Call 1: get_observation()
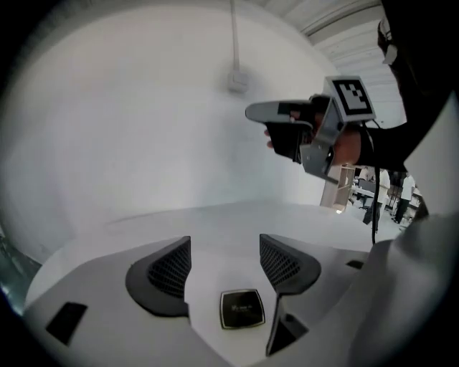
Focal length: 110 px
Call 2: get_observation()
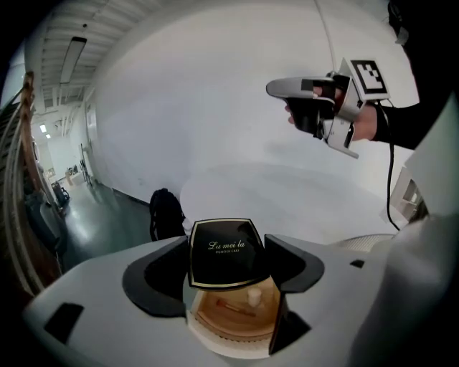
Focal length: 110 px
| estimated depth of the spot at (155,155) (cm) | 91 |
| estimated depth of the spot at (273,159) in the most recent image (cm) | 66 |
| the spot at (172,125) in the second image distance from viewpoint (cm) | 74 |
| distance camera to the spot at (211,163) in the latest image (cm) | 79 |
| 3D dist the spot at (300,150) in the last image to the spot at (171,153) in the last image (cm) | 98 |
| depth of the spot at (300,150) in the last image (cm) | 59 |
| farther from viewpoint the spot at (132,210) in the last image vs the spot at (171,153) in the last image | spot at (132,210) in the last image |
